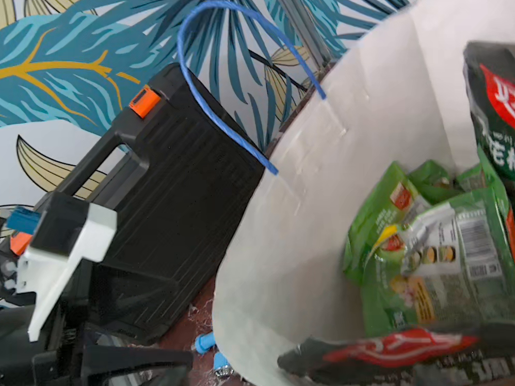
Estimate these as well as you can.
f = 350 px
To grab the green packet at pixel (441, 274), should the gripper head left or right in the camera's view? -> Right.
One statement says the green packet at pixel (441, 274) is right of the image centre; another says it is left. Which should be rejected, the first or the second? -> The second.
